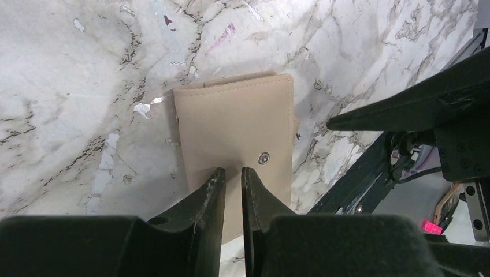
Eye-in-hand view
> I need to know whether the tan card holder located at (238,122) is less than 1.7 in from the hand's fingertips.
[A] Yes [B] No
[A]
